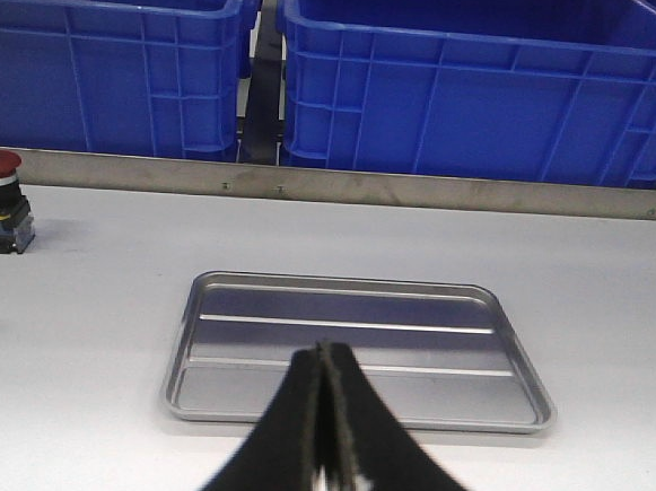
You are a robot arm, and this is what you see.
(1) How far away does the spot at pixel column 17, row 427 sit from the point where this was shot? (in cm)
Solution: It's roughly 30.7 cm from the lens.
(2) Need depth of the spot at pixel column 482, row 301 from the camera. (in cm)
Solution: Roughly 44.6 cm.
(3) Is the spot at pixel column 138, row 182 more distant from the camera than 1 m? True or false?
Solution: False.
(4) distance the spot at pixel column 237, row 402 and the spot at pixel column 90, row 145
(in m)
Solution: Around 0.346 m.
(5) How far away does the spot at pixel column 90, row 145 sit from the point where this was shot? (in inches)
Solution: Roughly 21.8 in.
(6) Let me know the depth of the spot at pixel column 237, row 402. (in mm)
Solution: 334 mm or so.
